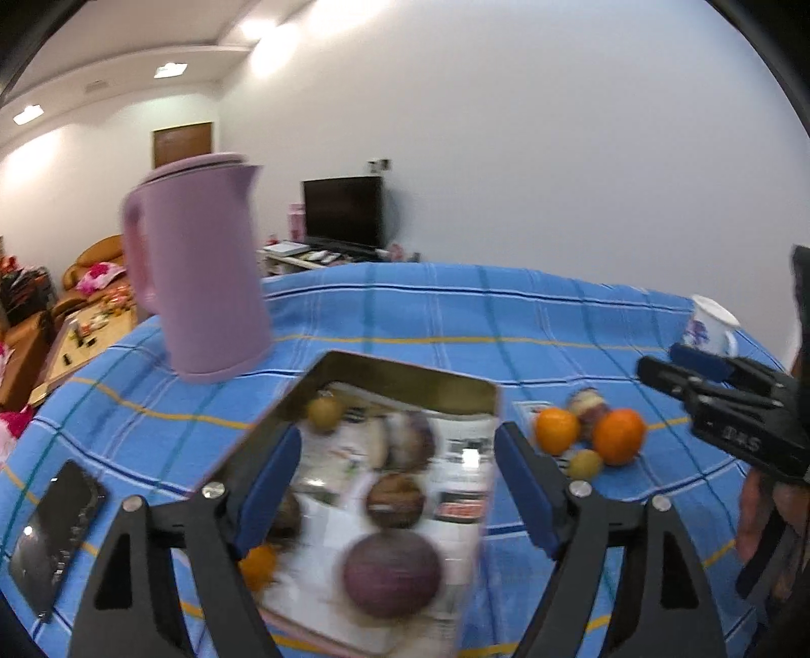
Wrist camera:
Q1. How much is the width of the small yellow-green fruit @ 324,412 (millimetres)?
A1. 28

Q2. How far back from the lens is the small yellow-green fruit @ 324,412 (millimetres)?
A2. 230

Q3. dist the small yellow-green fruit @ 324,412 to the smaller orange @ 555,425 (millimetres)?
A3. 177

